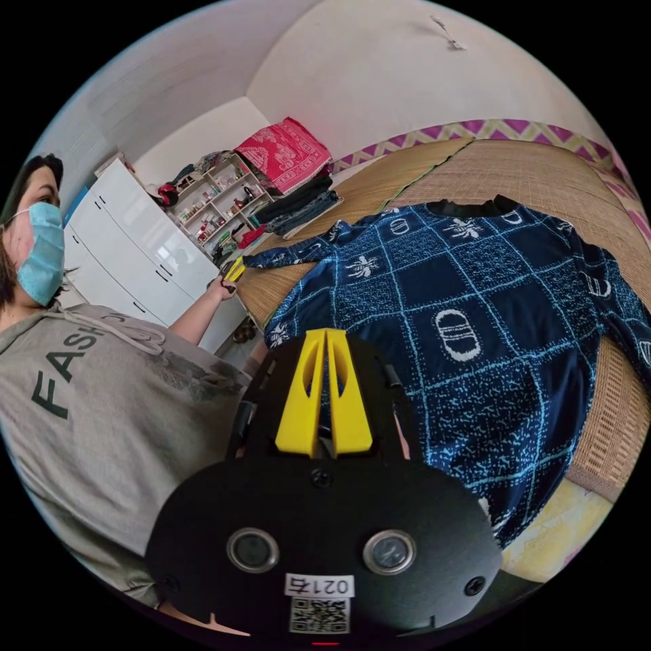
For my depth test, please say which of the spot at [455, 204] and the spot at [412, 388] is the farther object.
[a] the spot at [455, 204] [b] the spot at [412, 388]
Answer: a
Roughly how far is the spot at [385, 243] from the spot at [374, 317] in the actual scene?
[a] 18 centimeters [b] 62 centimeters [c] 10 centimeters [d] 33 centimeters
Answer: d
From this vantage point, how far off is the spot at [385, 243]?
[a] 58 centimeters [b] 182 centimeters [c] 103 centimeters
Answer: a
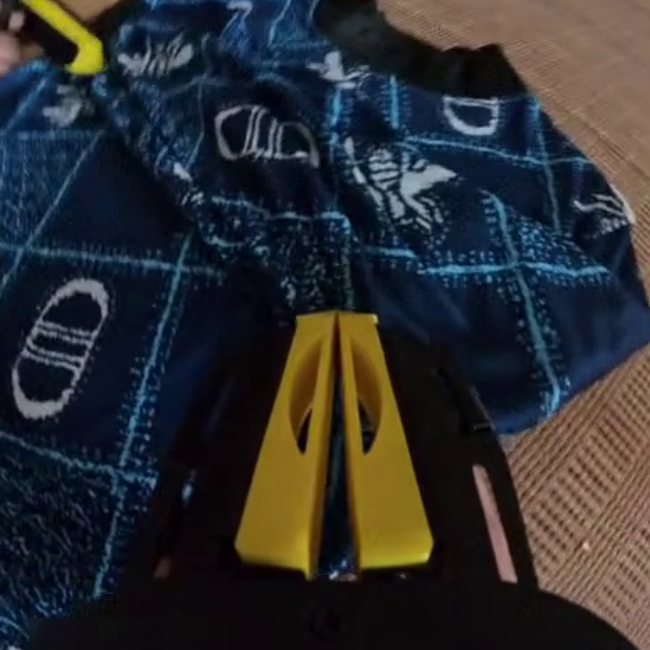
For my depth test, please say which of the spot at [524, 271] and the spot at [631, 164] is the farther object.
[a] the spot at [524, 271] [b] the spot at [631, 164]
Answer: b
Roughly how far is the spot at [570, 496] from the spot at [631, 164] in the actual scene?
[a] 36 centimeters [b] 17 centimeters
Answer: a
From this vantage point, how far off is the spot at [74, 88]?
[a] 24 centimeters [b] 38 centimeters
Answer: b
